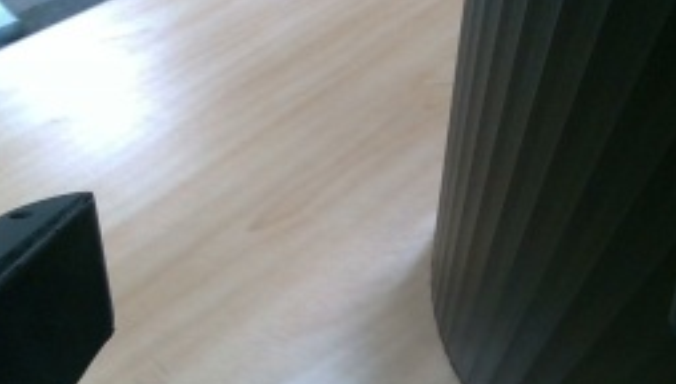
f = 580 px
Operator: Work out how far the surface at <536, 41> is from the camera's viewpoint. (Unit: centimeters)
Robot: 10.7
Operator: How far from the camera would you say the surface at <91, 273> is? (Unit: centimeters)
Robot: 8.2
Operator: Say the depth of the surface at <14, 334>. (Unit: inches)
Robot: 2.6
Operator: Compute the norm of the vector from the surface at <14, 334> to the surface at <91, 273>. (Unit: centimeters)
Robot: 1.7
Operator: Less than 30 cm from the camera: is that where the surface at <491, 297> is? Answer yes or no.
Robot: yes
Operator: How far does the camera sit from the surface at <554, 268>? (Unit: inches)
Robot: 5.4
